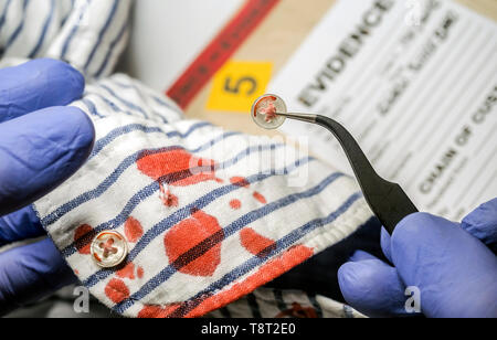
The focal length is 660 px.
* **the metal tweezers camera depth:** 212 mm
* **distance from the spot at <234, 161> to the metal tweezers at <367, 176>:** 55 mm
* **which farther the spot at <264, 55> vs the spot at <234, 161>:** The spot at <264, 55>
